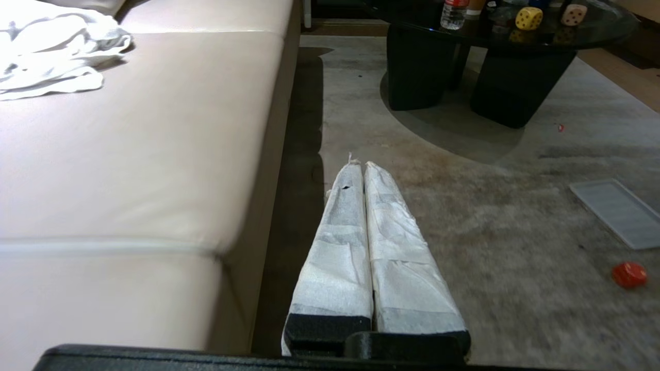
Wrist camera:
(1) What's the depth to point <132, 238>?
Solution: Roughly 39.5 cm.
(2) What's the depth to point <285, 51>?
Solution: Roughly 95.6 cm.
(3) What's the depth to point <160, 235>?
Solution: Roughly 40.0 cm.
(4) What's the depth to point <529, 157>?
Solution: Roughly 123.5 cm.
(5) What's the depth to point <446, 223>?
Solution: Roughly 99.2 cm.
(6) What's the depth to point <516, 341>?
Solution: Roughly 74.4 cm.
